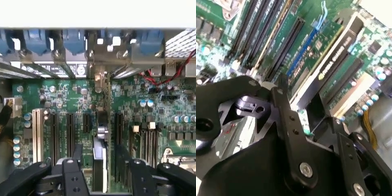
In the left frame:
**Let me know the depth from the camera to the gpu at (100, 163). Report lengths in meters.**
~0.14 meters

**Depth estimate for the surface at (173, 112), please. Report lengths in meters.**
~0.21 meters

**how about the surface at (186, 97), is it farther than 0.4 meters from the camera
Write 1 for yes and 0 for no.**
0

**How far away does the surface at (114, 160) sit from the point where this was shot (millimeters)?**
~209 millimeters

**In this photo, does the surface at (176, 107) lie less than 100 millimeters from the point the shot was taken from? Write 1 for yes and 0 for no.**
0

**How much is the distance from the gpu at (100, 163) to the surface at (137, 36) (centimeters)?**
~11 centimeters

